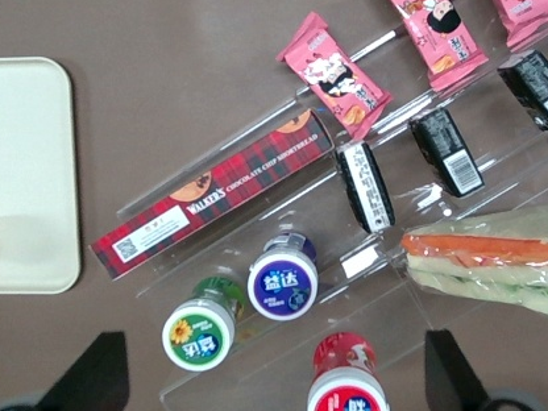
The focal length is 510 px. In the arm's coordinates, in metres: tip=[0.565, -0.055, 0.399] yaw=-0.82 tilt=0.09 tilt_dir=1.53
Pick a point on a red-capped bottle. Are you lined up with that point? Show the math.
Red-capped bottle: at (347, 405)
Where the gripper would land: (328, 186)
Gap right in the picture: about 0.019 m
Gap up in the picture: about -0.122 m
Picture right, in the arm's axes = (cos(yaw), sin(yaw)) = (cos(-0.82), sin(-0.82)) = (0.682, -0.731)
Picture up, in the arm's axes = (-sin(yaw), cos(yaw)) = (0.731, 0.682)
Move = gap right * picture right + gap up * picture up = 0.019 * (0.682, -0.731) + (-0.122) * (0.731, 0.682) = (-0.076, -0.097) m
Target = tip + move = (0.565, -0.055) + (-0.076, -0.097) = (0.489, -0.152) m
Distance to move = sqrt((-0.076)^2 + (-0.097)^2) = 0.123 m
Lined up (within 0.02 m)? 0.123 >= 0.02, so no
